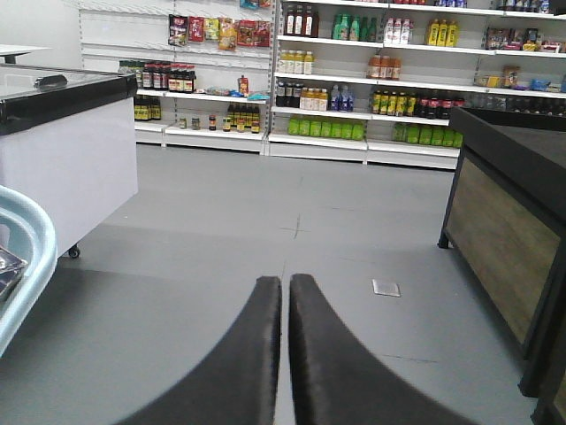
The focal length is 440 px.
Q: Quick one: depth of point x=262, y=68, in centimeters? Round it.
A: 407
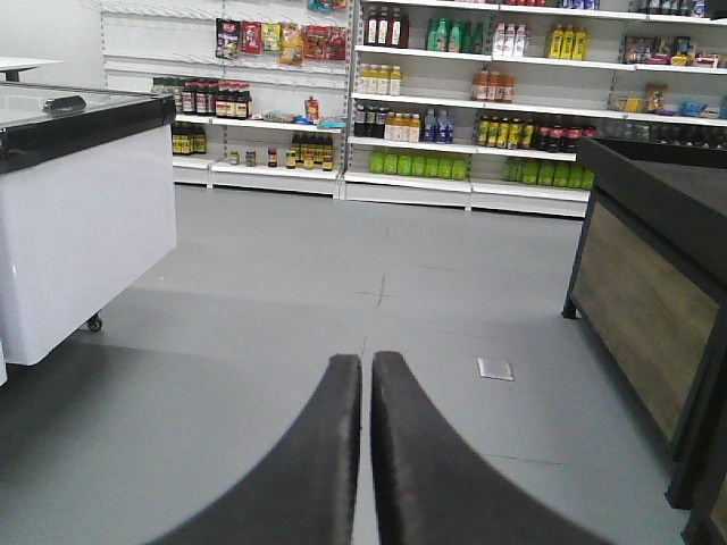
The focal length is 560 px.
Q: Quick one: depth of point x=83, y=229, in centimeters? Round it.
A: 137
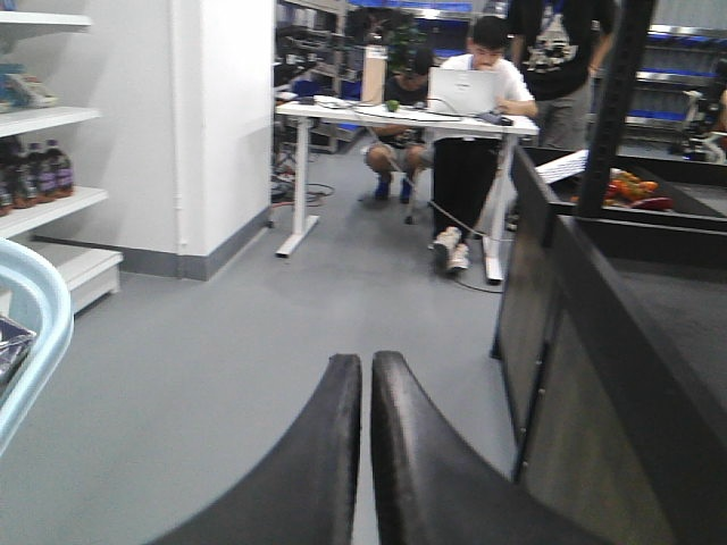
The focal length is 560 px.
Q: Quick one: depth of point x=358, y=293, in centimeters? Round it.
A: 255
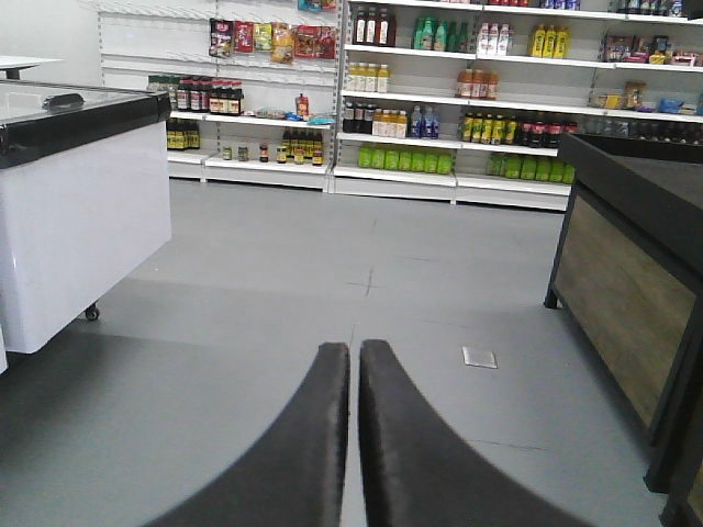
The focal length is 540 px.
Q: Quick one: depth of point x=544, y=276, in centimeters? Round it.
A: 274
